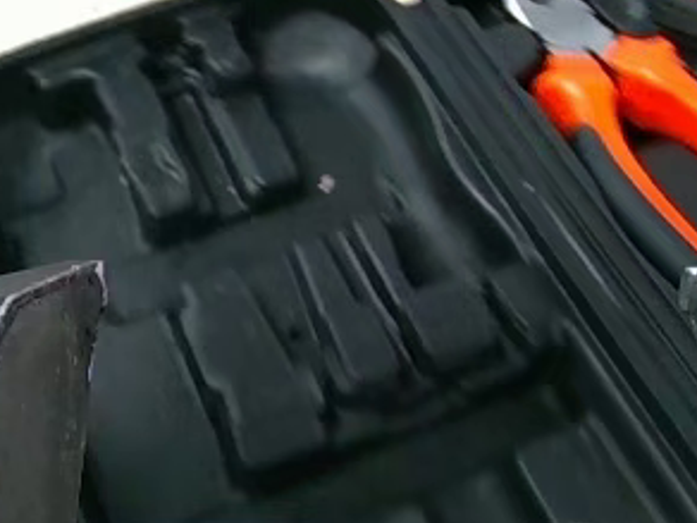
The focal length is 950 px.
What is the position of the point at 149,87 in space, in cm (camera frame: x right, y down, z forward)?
(-5.3, -4.7, 25.2)

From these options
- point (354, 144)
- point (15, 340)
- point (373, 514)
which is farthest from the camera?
point (354, 144)

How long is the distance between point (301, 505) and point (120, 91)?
0.12 meters

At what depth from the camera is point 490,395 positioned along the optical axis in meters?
0.21

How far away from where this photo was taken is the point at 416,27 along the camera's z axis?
0.26 meters

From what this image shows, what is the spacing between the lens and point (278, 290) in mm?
223

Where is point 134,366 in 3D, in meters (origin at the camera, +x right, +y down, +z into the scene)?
(-0.049, 0.024, 0.218)

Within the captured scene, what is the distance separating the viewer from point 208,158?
24.7 cm

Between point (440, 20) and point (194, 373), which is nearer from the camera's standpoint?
point (194, 373)

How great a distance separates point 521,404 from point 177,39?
139 millimetres

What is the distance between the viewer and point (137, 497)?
7.78 inches

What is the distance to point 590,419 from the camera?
20.4cm

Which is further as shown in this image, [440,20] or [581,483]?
[440,20]

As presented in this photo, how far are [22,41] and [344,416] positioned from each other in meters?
0.17

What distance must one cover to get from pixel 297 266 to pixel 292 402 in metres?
0.04

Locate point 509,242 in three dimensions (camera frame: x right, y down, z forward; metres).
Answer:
(0.038, -0.005, 0.223)

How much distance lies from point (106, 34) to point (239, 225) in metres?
0.07

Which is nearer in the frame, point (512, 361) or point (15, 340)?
point (15, 340)

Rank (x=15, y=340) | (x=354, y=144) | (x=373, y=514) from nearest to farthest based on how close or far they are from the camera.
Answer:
1. (x=15, y=340)
2. (x=373, y=514)
3. (x=354, y=144)

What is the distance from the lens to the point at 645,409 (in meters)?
0.20

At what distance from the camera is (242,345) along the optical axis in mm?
210

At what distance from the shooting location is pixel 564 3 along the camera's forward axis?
268 millimetres
